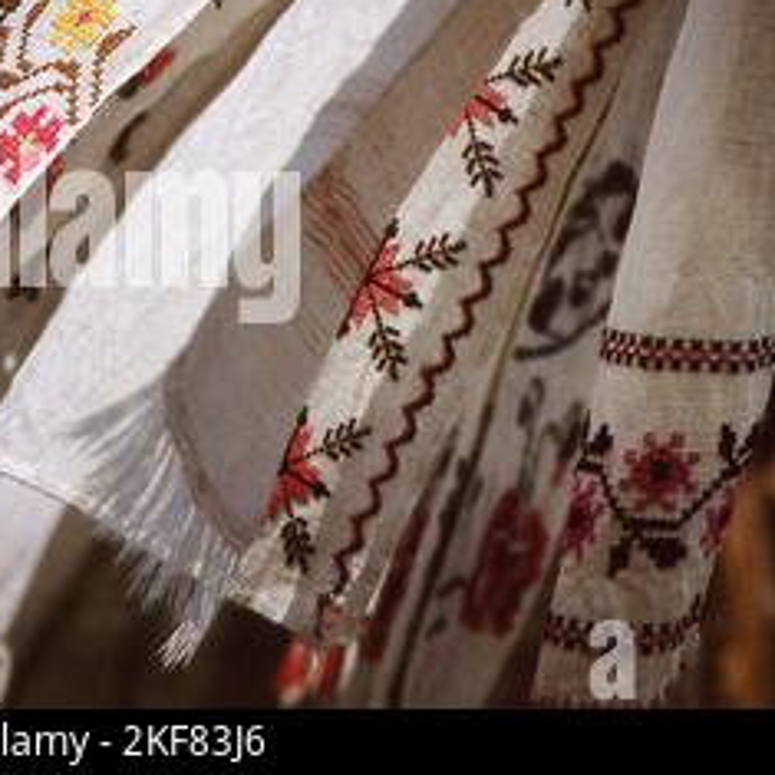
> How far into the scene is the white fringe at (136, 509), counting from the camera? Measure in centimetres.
250.8 centimetres
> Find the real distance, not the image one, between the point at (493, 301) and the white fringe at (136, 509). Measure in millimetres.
580 millimetres
